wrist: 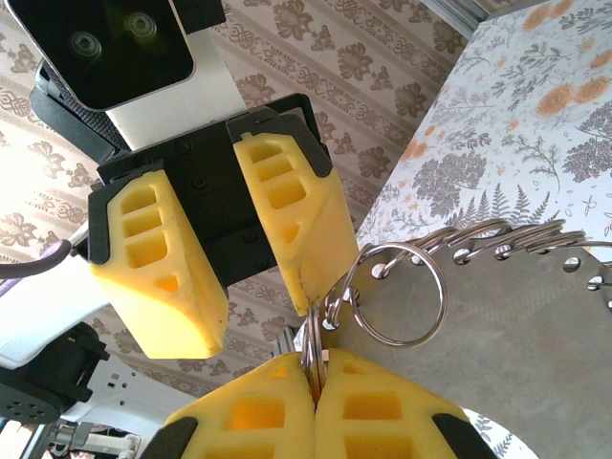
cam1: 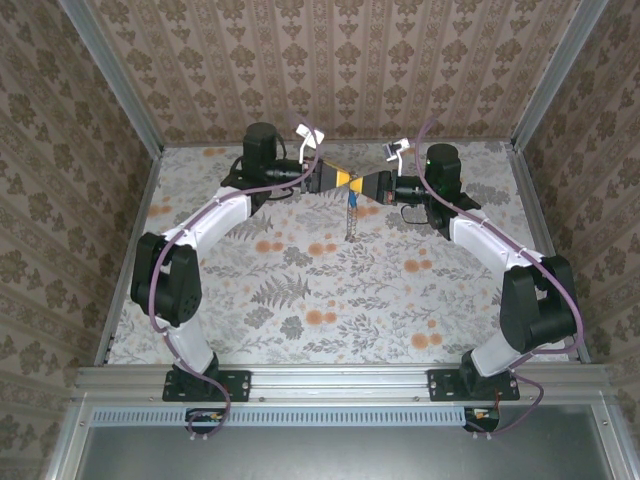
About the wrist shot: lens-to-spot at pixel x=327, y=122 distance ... 0.73 meters.
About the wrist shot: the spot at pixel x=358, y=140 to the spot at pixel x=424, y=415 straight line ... 0.72 meters.
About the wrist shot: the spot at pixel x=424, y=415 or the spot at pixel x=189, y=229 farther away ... The spot at pixel x=189, y=229.
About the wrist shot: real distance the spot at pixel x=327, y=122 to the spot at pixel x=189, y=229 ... 0.64 meters.
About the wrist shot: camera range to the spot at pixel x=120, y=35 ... 0.12 meters.
